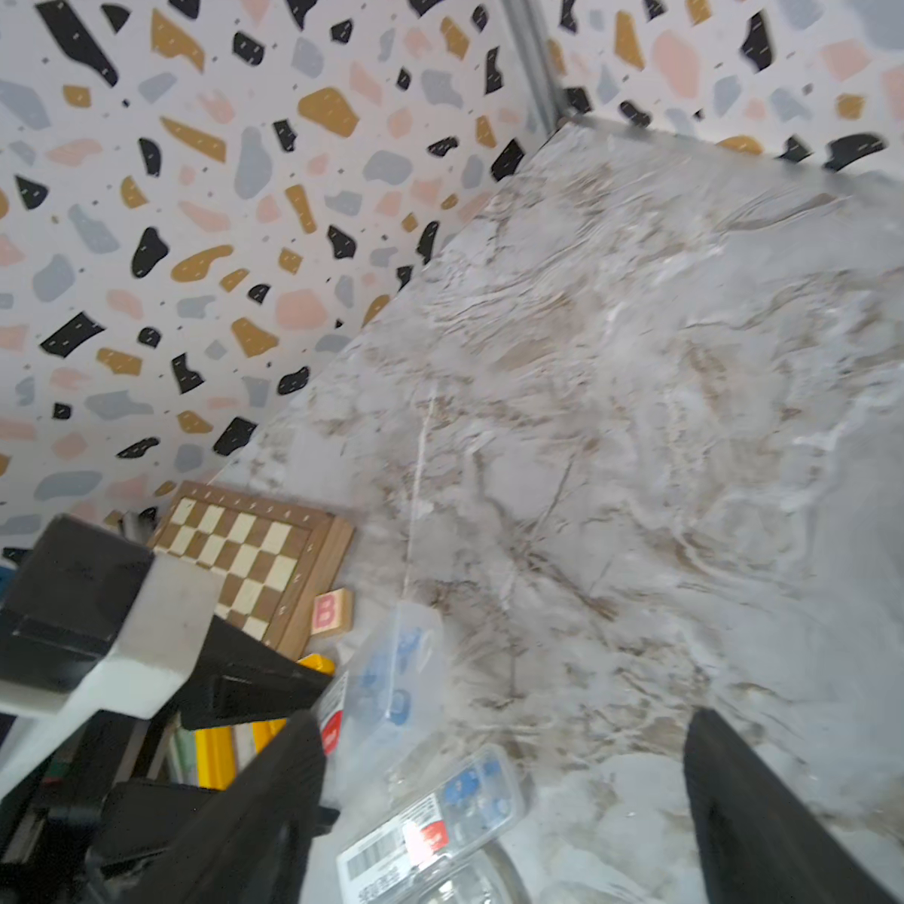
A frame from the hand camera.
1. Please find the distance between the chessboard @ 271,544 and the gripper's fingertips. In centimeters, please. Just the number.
41.9
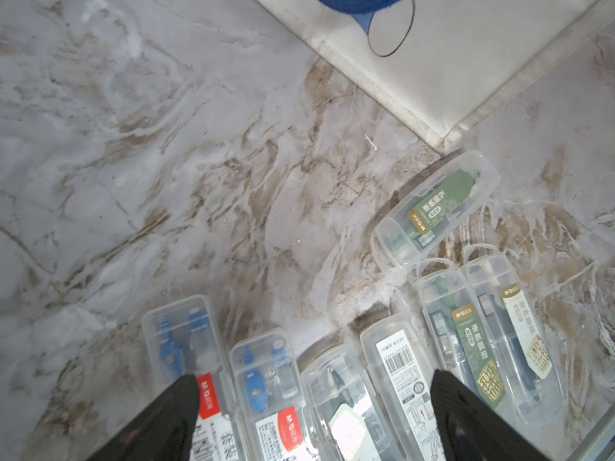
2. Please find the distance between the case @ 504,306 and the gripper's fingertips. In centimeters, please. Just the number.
19.4
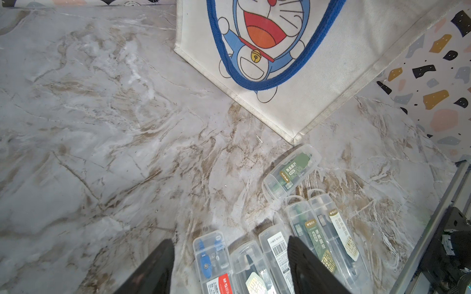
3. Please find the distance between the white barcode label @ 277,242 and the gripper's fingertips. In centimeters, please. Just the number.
16.3
